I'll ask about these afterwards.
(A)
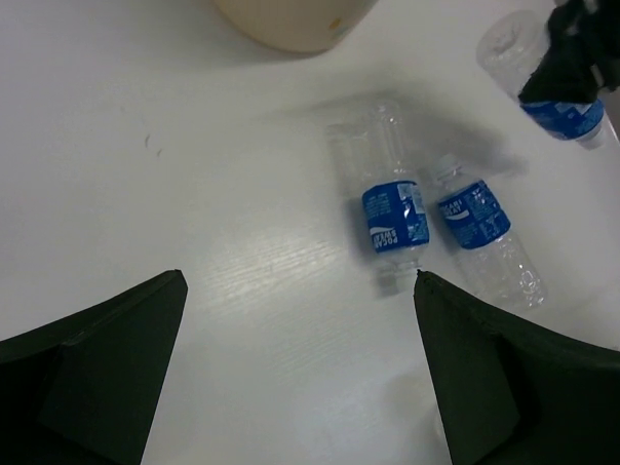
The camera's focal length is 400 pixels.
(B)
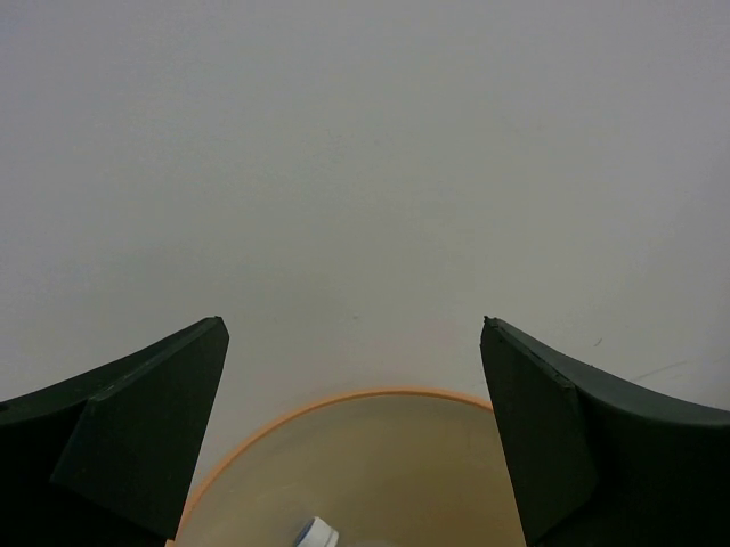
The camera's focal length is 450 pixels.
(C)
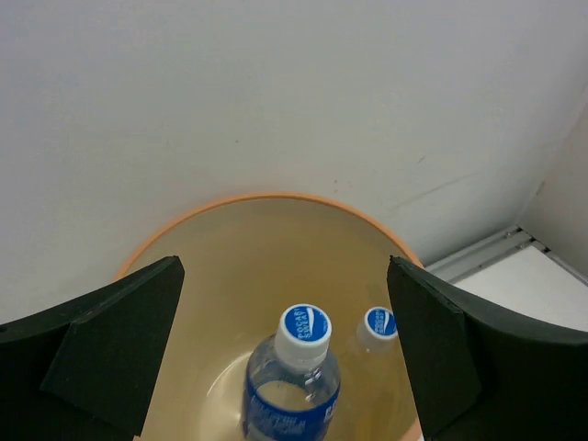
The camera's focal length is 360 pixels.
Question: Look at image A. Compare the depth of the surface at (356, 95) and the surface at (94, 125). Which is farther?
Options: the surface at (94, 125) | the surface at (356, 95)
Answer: the surface at (356, 95)

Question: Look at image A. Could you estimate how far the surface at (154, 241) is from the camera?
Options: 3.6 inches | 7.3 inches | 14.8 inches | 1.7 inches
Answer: 14.8 inches

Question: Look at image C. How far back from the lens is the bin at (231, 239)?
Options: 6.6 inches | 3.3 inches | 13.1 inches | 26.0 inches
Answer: 13.1 inches

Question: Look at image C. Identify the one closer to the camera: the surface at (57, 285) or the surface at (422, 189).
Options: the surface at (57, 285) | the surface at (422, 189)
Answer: the surface at (57, 285)

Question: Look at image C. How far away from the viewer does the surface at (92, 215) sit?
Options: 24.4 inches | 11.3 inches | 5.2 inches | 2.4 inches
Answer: 11.3 inches

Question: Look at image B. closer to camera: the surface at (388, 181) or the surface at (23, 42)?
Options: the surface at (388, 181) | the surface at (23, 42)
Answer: the surface at (23, 42)

